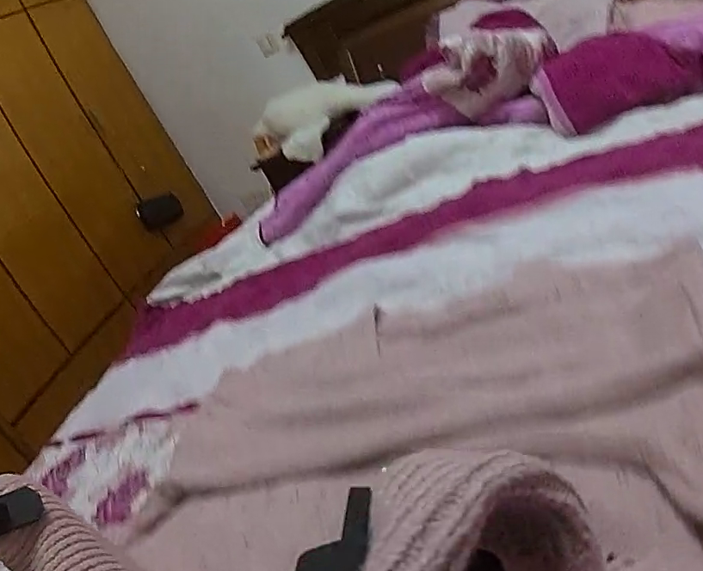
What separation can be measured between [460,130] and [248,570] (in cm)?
71.8

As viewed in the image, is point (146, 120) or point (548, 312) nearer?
point (548, 312)

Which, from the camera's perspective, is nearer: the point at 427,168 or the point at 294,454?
the point at 294,454

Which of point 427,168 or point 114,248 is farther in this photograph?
point 114,248

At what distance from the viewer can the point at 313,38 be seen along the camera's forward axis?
2.068 meters

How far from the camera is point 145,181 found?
243.1 centimetres

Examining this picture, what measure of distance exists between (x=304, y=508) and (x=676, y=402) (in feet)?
0.759

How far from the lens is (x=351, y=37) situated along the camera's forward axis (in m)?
1.983

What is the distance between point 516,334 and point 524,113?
1.879ft

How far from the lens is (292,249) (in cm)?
87.4

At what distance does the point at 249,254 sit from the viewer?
1.011m

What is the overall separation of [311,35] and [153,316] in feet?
5.088

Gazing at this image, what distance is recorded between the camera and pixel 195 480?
384 mm

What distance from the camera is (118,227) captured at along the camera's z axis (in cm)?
224.6

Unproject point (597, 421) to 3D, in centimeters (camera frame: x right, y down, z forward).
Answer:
(12.8, 6.8, 24.6)

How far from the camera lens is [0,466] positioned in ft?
5.142

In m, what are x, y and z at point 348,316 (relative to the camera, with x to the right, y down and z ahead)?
(-0.004, 0.032, 0.549)

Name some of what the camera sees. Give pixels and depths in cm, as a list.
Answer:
- cardigan (499, 366): 32.8 cm
